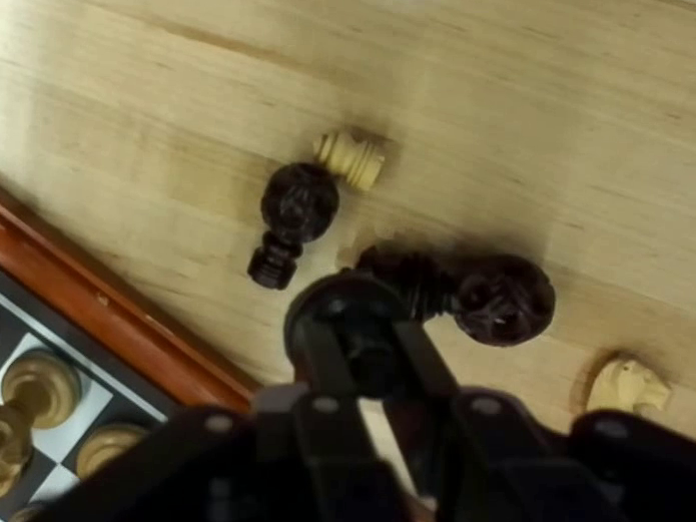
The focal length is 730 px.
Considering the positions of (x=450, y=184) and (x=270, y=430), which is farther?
(x=450, y=184)

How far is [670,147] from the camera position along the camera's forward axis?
266 mm

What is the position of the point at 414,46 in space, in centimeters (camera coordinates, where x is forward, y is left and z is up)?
(25.7, -2.1, 7.2)

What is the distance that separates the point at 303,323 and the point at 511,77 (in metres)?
0.13

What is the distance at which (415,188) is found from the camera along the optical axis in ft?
0.88

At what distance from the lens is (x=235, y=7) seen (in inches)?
9.99

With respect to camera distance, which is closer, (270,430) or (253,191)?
(270,430)

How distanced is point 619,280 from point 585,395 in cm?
4.5

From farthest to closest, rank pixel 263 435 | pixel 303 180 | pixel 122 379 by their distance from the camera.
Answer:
pixel 122 379 → pixel 303 180 → pixel 263 435

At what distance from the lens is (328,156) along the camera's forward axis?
0.827ft

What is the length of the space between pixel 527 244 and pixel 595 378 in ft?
0.19

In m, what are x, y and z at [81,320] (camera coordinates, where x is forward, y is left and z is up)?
(0.265, 0.100, -0.022)

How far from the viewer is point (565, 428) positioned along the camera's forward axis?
29.3 cm

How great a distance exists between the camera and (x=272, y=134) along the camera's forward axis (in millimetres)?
264

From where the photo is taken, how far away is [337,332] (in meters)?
0.17

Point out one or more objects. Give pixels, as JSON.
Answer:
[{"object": "rook", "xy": [331, 305]}]

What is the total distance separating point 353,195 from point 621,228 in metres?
0.09

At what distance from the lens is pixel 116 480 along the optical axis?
0.326 feet
